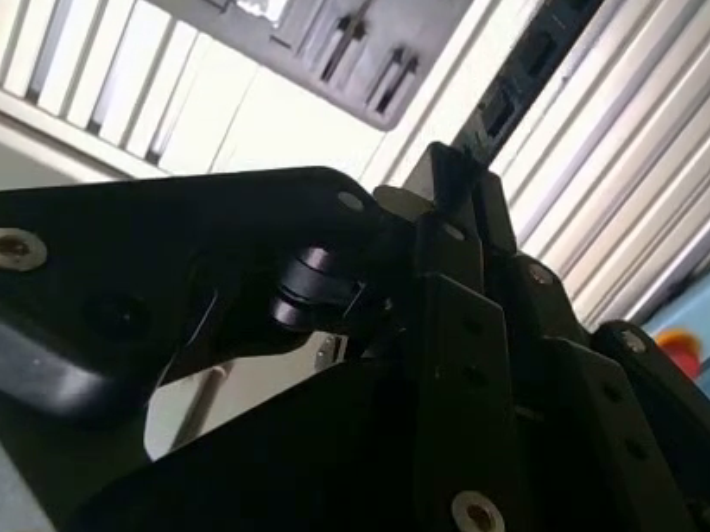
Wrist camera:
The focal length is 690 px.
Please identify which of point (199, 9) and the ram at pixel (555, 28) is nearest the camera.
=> The ram at pixel (555, 28).
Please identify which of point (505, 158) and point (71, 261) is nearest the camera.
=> Point (71, 261).
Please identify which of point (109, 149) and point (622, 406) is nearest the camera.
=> Point (622, 406).
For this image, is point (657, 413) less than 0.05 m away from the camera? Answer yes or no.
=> No.
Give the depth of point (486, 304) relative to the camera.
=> 0.097 m.
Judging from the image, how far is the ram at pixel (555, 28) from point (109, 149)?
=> 0.375 m.
